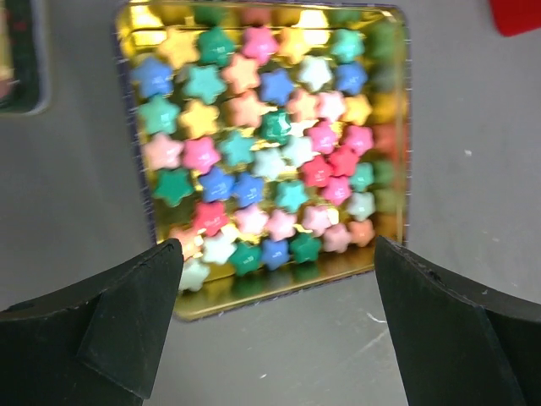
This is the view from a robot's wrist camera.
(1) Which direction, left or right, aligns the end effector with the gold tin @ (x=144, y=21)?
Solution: left
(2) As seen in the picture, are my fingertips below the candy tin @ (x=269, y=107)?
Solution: yes
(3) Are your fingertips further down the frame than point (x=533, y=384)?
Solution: no
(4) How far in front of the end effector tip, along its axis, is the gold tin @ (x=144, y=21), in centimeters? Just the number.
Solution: 11.1
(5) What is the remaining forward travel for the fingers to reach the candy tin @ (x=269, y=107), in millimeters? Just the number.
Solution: 110
